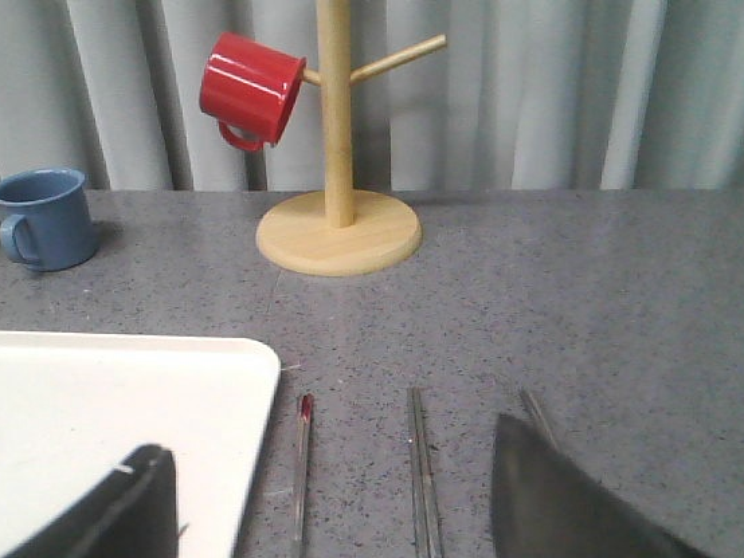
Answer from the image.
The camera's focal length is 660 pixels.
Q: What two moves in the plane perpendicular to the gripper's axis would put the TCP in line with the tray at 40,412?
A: left by 18.3 cm and down by 13.8 cm
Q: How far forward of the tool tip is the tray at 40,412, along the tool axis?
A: about 26.9 cm
